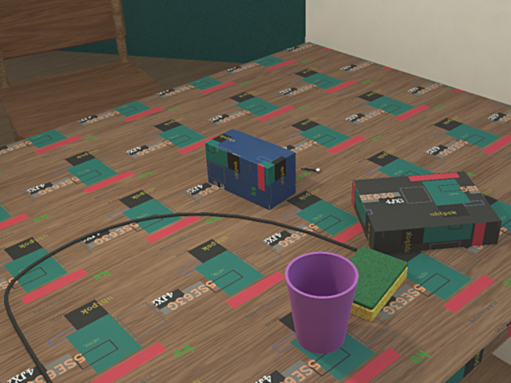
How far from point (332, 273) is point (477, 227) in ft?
0.836

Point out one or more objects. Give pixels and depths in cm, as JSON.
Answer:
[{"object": "box", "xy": [424, 212], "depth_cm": 89.7}]

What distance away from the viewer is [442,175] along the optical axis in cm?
98.2

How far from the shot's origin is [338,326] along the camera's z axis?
71.0 cm

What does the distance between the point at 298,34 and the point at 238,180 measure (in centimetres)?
231.1

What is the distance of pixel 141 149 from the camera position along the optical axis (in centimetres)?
118.1

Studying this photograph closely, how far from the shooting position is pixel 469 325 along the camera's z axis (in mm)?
763

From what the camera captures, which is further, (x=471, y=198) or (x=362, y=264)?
(x=471, y=198)

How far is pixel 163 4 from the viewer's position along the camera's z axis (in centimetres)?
330.5

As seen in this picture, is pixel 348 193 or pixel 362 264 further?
pixel 348 193

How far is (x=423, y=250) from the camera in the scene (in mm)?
888

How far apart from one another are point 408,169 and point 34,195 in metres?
0.624

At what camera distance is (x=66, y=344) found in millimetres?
763

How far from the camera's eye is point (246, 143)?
1021 millimetres

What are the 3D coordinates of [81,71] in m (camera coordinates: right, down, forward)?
(-0.557, -0.384, 2.048)

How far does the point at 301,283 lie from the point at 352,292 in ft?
0.250

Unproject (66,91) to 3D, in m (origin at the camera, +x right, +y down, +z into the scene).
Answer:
(-0.563, -0.299, 1.910)

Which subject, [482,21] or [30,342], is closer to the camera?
[30,342]
